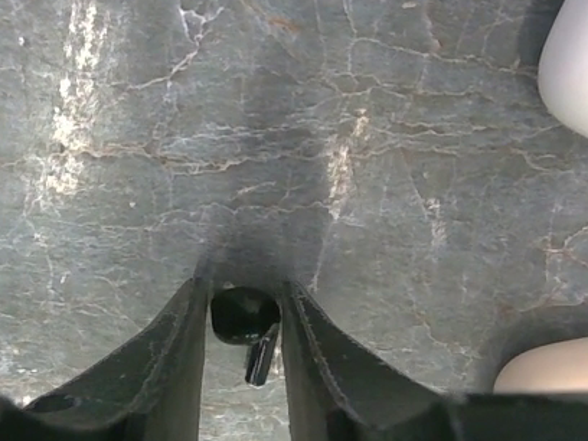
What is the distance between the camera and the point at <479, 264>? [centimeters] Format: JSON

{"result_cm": 15.4}

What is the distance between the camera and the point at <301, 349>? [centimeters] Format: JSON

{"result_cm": 10.0}

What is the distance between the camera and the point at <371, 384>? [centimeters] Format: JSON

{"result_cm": 8.4}

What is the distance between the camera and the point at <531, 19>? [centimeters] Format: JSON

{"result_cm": 13.4}

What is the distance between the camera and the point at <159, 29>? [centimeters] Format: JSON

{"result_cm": 12.8}

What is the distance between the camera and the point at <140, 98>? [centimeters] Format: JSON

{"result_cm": 13.3}

